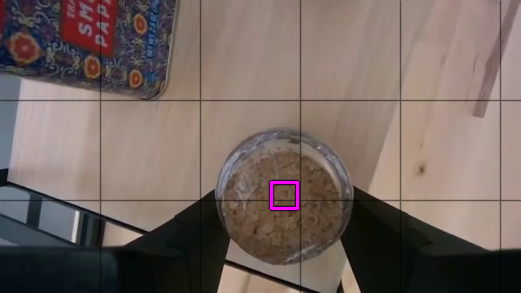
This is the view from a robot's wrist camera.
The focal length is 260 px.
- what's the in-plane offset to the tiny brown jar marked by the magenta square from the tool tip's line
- Left 0.4 centimeters / up 1.8 centimeters
